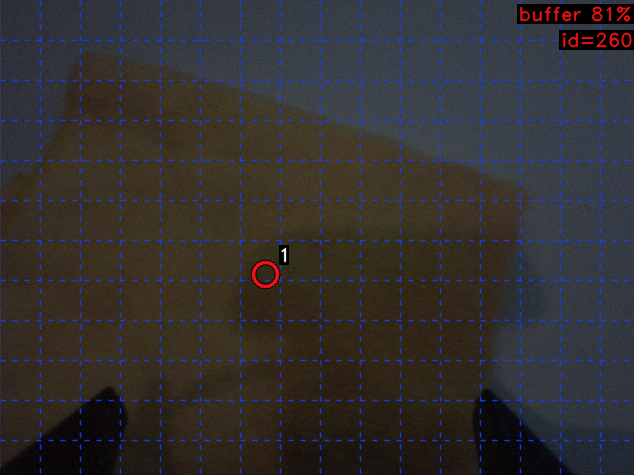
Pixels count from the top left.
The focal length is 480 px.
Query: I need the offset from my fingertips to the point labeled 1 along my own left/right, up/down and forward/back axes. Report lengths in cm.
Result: 1.3 centimeters left, 0.2 centimeters up and 4.0 centimeters forward
